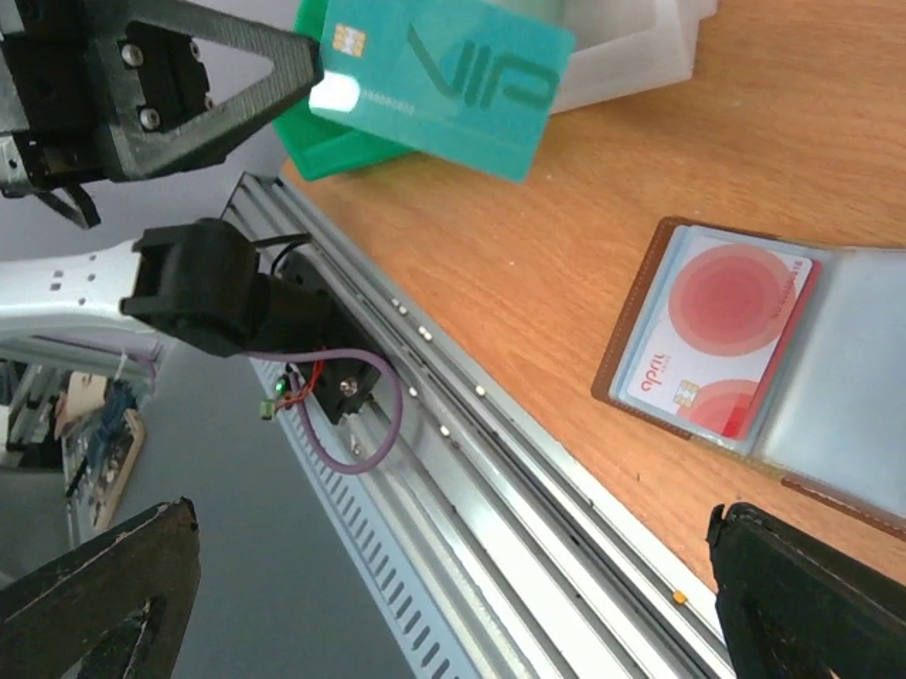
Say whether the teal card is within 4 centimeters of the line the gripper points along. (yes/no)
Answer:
no
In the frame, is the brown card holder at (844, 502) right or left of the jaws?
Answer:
right
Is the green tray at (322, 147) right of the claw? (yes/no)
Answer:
no
